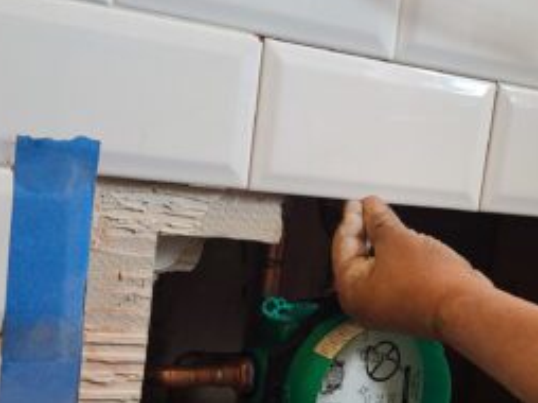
Question: Can you tell me which is farther away, the beveled white tile at x=83, y=83 or the copper pipe at x=208, y=374?
Answer: copper pipe

